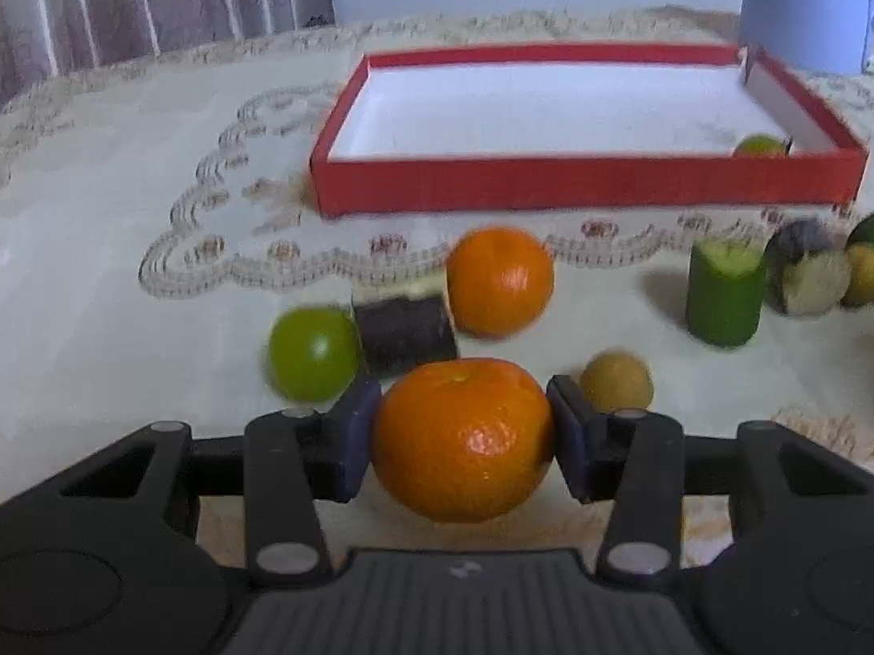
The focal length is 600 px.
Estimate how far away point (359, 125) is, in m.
0.396
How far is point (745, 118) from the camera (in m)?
0.389
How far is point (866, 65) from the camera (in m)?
0.507
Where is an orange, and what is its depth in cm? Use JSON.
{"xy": [461, 429], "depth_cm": 11.4}
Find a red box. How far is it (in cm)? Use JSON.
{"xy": [491, 125], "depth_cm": 39.0}
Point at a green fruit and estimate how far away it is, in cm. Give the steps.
Pixel: (313, 350)
Opposite edges: (266, 354), (359, 354)
Size in pixels = 359 - 266 = 93 px
Physical size ≈ 3.2 cm
Distance from the camera = focal length × physical size / size in pixels = 600 × 3.2 / 93 = 20.6 cm
